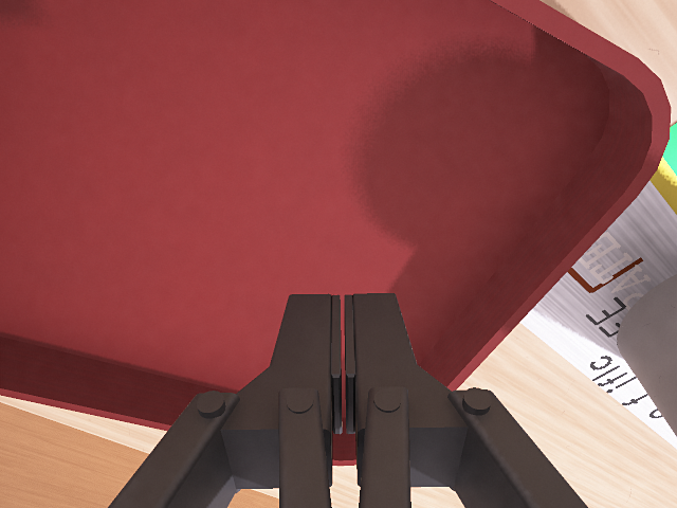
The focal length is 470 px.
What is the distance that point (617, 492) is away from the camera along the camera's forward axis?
319mm

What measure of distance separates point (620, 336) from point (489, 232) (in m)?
0.10

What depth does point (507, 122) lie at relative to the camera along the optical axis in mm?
157

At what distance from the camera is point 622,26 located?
14.4 cm

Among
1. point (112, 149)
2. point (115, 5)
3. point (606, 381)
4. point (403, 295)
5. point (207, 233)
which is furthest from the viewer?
point (606, 381)

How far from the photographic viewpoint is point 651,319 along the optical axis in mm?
203

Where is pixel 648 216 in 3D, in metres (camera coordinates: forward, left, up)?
(0.185, -0.123, 0.015)

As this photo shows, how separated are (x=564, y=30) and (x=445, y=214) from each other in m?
0.07

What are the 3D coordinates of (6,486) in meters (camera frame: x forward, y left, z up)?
(1.725, 1.226, -0.858)

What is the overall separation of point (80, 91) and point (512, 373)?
225 mm

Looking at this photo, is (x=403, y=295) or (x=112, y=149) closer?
(x=112, y=149)

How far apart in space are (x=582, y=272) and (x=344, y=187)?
0.11 m

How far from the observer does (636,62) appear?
0.404 feet

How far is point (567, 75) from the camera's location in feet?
0.49

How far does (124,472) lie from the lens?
5.557ft

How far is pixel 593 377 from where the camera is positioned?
0.24 metres

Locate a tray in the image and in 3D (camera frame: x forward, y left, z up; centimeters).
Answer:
(294, 182), at (16.8, 1.6, 2.6)

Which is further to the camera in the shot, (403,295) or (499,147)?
(403,295)
